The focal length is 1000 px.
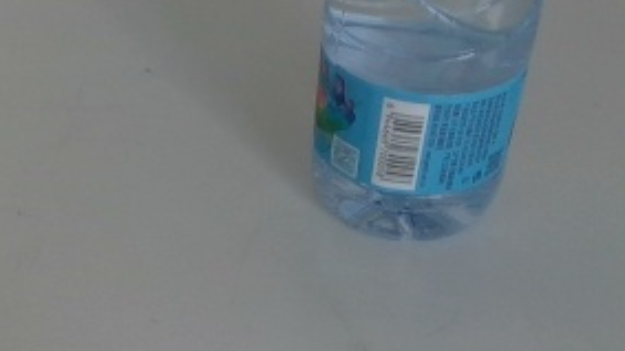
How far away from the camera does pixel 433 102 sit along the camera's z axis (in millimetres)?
312

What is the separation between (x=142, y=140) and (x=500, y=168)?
0.136 meters

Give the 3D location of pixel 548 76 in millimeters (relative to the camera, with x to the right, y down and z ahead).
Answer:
(100, -43, 456)

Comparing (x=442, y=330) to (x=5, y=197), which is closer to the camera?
(x=442, y=330)

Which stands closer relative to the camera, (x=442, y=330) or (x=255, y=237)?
(x=442, y=330)

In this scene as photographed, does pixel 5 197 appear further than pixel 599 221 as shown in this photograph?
No

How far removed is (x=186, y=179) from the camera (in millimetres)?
374

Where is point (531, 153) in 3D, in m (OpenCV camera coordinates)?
(0.084, -0.008, 0.408)

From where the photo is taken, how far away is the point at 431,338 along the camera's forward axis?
1.055 feet

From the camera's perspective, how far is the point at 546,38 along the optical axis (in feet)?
1.585

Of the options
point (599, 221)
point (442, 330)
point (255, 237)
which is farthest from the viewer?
point (599, 221)

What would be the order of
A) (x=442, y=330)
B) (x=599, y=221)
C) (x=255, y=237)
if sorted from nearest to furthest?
(x=442, y=330), (x=255, y=237), (x=599, y=221)

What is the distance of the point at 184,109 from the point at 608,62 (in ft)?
0.630

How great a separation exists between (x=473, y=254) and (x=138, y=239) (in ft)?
0.380

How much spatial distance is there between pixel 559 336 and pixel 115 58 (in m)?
0.222

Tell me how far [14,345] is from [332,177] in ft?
0.400

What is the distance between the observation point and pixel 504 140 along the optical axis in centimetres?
33.7

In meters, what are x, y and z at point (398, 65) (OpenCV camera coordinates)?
(0.026, -0.033, 0.311)

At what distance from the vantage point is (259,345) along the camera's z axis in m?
0.311

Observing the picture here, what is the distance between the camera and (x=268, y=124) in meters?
0.408

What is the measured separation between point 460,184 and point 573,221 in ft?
0.206

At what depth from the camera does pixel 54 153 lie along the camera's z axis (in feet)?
1.244

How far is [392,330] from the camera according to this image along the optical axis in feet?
1.062
